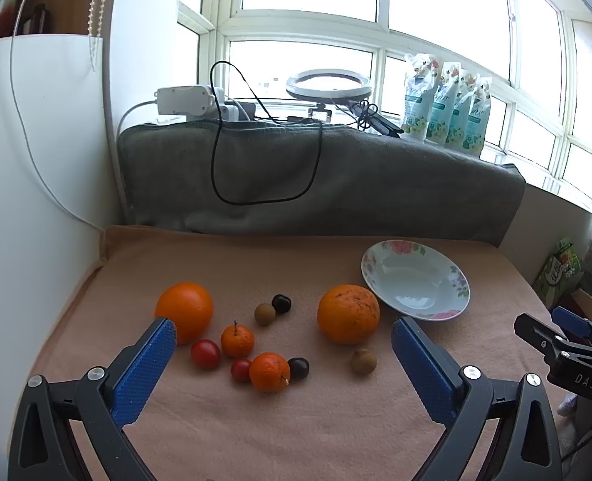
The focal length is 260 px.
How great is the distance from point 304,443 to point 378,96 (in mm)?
1229

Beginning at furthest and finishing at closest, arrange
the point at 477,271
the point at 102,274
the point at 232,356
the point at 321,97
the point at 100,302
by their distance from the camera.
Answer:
the point at 321,97 → the point at 477,271 → the point at 102,274 → the point at 100,302 → the point at 232,356

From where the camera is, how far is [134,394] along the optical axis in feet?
0.20

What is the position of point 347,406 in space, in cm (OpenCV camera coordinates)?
(5.3, 16.3, 21.1)

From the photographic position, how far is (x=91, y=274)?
31.2 centimetres

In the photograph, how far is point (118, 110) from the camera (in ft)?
1.09

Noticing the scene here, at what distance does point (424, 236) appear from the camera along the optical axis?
1.540 feet

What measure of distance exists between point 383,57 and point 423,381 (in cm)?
123.9

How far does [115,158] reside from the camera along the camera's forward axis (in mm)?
350

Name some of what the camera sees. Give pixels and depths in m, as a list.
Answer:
- dark round fruit (298, 368): 0.237 m
- small mandarin (269, 371): 0.211 m
- brown longan (363, 361): 0.240 m
- smooth orange (184, 312): 0.246 m
- cherry tomato (240, 369): 0.228 m
- stemmed mandarin (237, 340): 0.248 m

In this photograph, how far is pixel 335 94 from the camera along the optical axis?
0.55 metres

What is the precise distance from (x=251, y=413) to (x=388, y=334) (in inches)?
7.52

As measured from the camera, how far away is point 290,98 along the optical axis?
3.303ft

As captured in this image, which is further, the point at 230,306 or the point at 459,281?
the point at 459,281

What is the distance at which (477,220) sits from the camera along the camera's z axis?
45.1 centimetres

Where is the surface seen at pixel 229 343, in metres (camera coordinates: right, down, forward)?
(-0.069, 0.108, 0.247)

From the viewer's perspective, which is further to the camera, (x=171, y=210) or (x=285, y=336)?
(x=171, y=210)

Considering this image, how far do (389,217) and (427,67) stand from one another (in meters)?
0.39
